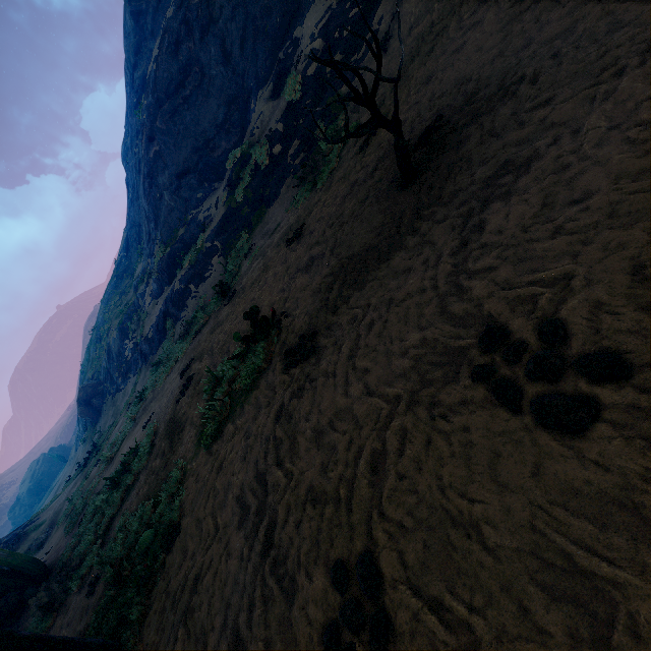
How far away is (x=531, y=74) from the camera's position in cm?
354

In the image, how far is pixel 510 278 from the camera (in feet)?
7.82

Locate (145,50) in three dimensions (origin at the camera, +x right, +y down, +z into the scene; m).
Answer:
(-15.78, -24.18, 28.61)

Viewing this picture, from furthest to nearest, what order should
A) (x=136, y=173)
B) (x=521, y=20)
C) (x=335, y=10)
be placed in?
(x=136, y=173), (x=335, y=10), (x=521, y=20)

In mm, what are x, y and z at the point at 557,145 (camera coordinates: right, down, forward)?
(1919, -1482, 2688)

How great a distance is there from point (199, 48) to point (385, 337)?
78.2ft

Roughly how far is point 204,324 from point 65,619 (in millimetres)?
8841

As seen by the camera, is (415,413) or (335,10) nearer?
(415,413)

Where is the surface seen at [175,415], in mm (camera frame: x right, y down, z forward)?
(-4055, 2433, 8797)

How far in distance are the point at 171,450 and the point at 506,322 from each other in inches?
292

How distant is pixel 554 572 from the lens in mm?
1399

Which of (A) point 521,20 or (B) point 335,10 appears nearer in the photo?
(A) point 521,20

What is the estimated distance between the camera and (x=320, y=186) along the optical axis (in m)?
9.23

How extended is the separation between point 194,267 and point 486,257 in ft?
56.3

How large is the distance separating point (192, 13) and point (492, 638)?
26669 millimetres

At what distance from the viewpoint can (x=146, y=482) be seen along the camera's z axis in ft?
24.3

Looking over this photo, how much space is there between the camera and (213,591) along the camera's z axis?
3244 millimetres

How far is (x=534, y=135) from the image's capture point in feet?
9.90

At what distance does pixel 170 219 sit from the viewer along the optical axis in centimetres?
2186

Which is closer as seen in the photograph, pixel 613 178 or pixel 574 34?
pixel 613 178

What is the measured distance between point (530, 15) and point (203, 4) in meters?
21.5

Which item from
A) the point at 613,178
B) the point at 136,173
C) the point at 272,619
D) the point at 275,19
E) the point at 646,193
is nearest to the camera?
the point at 646,193

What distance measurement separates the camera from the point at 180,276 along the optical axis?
18328mm
